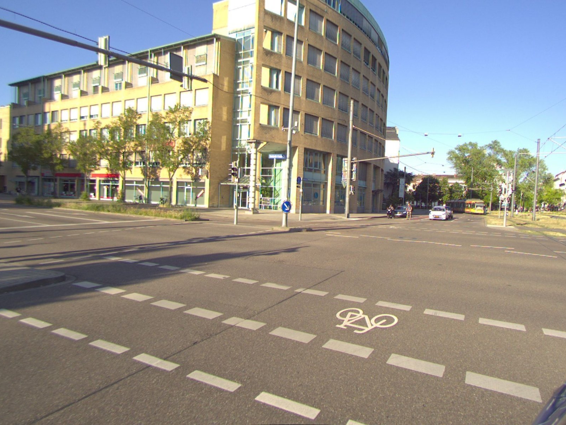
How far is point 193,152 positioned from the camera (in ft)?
142

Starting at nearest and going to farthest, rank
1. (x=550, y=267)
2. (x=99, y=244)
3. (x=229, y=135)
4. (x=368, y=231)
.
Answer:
(x=550, y=267) → (x=99, y=244) → (x=368, y=231) → (x=229, y=135)

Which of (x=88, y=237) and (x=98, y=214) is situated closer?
(x=88, y=237)

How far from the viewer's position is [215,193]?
42.8m

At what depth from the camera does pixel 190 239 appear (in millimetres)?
12283

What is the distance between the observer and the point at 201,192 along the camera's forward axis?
48.9m

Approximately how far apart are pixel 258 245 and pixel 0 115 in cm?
8139

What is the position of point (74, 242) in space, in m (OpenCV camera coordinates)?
(-6.51, 0.90, 11.18)

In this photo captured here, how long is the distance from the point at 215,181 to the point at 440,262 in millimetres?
36424

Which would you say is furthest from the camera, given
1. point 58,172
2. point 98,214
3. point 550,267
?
point 58,172

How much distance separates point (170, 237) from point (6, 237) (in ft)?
17.5

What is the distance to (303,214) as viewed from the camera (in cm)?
3393

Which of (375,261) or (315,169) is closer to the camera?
(375,261)

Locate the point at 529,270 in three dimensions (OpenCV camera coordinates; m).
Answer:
(5.79, 1.30, 8.09)

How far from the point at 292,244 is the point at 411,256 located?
378cm

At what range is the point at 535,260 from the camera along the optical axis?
9.58m

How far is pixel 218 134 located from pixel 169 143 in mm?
7266

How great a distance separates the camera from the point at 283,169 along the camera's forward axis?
40925 mm

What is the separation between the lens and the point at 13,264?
7.76m

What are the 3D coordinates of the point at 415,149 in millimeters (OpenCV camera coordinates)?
(12420, -5685, 32429)

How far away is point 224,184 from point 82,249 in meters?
34.5

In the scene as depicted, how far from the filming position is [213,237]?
13068 mm

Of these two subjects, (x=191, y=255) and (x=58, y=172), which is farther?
(x=58, y=172)
